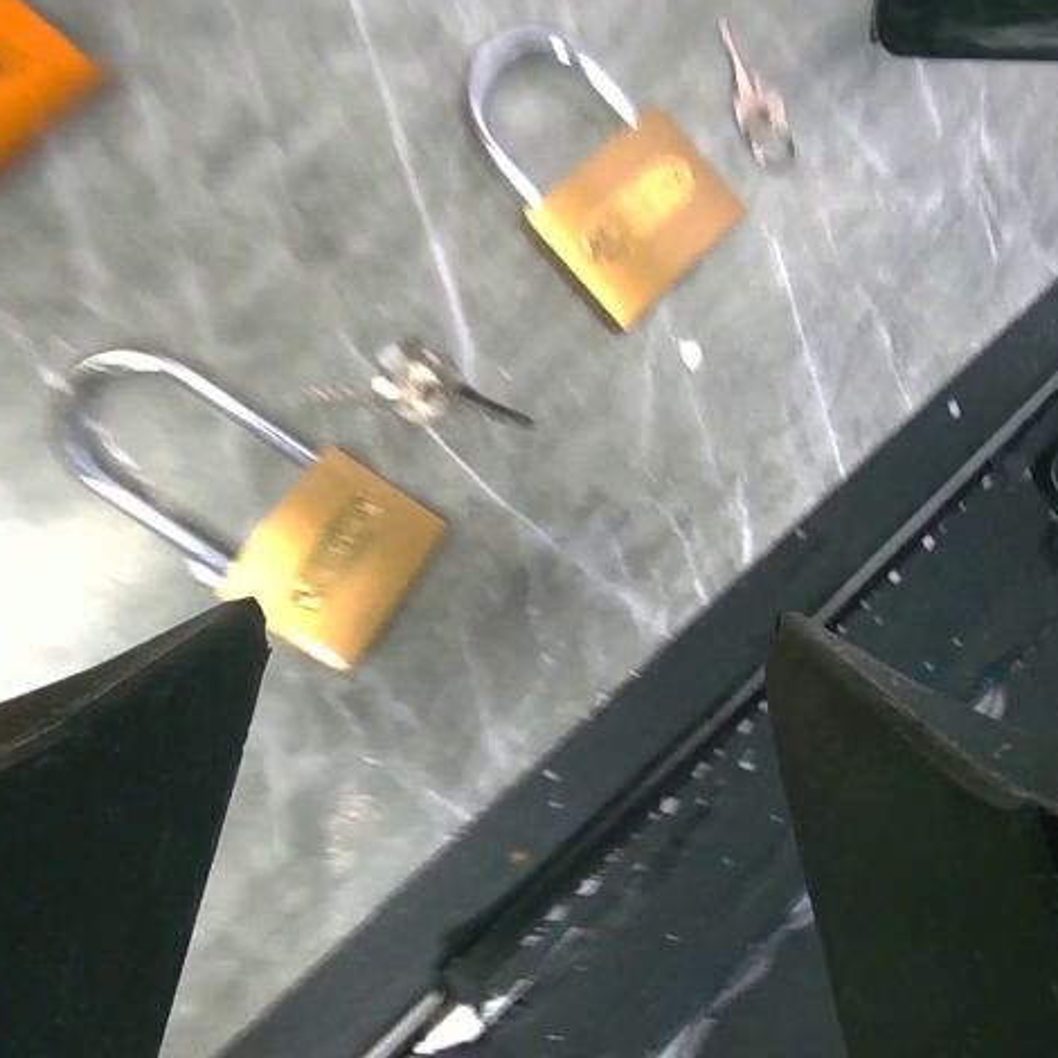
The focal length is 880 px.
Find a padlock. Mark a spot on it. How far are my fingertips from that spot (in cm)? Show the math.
Where the fingertips would meet: pixel (513, 628), depth ~ 14.9 cm
Padlock: pixel (329, 563), depth ~ 26.3 cm
Ahead = object depth - fingertip depth = 26.3 - 14.9 = 11.4 cm
Right of the fingertips ~ -5.9 cm
Down from the fingertips ~ -0.6 cm
Straight-line distance = sqrt(ahead**2 + right**2 + down**2) = sqrt(11.4**2 + (-5.9)**2 + (-0.6)**2) = 12.9 cm
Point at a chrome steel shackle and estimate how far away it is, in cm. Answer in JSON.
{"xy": [509, 46], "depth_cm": 30.6}
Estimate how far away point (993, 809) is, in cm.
7.2
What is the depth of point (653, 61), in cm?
32.1
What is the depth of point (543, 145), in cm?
30.7
